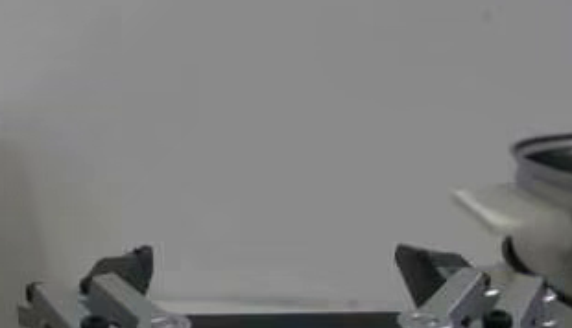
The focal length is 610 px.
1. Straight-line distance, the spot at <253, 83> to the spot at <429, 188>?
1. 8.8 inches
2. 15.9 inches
1
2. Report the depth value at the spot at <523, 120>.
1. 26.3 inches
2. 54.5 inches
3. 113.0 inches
1
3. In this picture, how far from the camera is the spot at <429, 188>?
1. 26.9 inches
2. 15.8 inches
1
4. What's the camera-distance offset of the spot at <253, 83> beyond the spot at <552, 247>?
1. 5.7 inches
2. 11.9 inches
2
